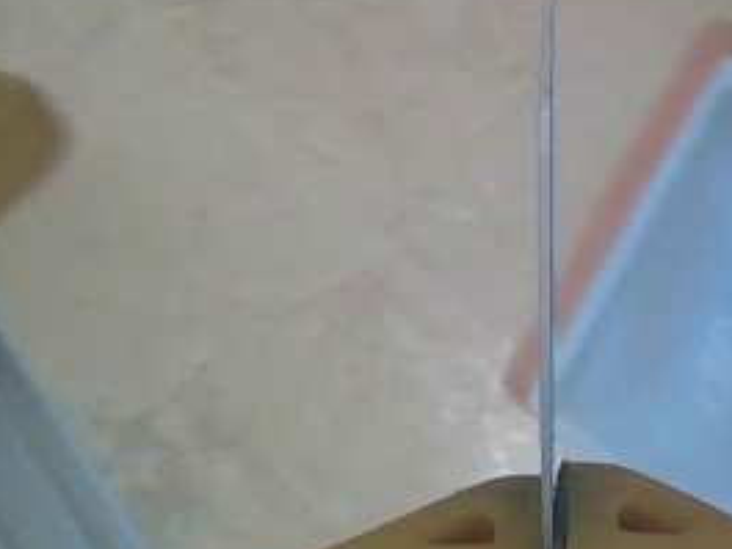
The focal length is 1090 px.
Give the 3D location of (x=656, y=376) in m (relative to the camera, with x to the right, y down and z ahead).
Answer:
(0.067, 0.024, 0.249)

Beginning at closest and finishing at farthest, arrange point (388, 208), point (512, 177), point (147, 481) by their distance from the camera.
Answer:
point (512, 177)
point (388, 208)
point (147, 481)

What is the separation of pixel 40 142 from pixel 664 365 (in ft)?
0.553

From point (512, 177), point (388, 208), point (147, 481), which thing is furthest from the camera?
point (147, 481)

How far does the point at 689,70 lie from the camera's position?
25.2 cm

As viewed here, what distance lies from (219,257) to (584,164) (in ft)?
0.419

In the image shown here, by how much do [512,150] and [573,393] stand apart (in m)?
0.065

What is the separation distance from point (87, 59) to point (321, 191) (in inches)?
4.91

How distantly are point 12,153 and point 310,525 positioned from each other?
8.52 inches

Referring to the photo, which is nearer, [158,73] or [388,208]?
[388,208]

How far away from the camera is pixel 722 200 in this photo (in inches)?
9.57

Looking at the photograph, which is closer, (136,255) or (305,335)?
(305,335)

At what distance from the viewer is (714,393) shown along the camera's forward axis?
0.782 ft

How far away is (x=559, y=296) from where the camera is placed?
0.271m

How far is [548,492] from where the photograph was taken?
0.083 meters

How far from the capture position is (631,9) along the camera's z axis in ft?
0.866

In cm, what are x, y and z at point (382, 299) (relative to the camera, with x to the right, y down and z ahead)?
(0.5, 0.6, 30.7)

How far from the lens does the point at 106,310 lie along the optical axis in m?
0.378

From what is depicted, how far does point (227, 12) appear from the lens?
35.6 cm

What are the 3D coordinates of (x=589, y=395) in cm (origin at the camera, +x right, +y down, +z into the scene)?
(5.4, 2.9, 26.1)

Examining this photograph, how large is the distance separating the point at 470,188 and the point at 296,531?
107 millimetres

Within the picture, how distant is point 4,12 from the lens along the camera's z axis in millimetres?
433

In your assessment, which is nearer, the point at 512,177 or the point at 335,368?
the point at 512,177
